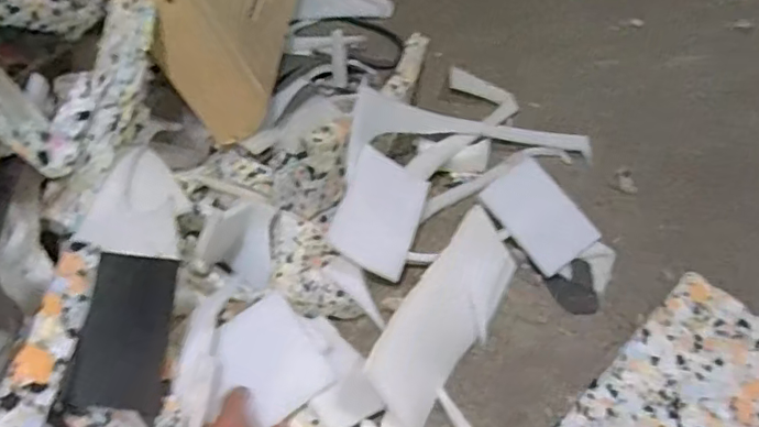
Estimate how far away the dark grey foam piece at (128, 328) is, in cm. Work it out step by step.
Edges: (146, 257), (109, 407)
True span ≈ 13.7 cm
Apparent span = sqrt((146 - 109)^2 + (407 - 257)^2) = 154 px
Focal length ≈ 630 px
Depth = focal length * true span / apparent span = 630 * 13.7 / 154 = 56.0 cm
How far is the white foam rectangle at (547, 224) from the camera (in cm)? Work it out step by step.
Edges: (503, 174), (575, 258)
True span ≈ 15.2 cm
Apparent span = sqrt((575 - 503)^2 + (258 - 174)^2) = 111 px
Depth = focal length * true span / apparent span = 630 * 15.2 / 111 = 86.3 cm
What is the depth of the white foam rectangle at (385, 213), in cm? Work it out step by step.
Edges: (399, 164), (359, 265)
True span ≈ 13.7 cm
Apparent span = sqrt((399 - 359)^2 + (265 - 164)^2) = 109 px
Depth = focal length * true span / apparent span = 630 * 13.7 / 109 = 79.2 cm
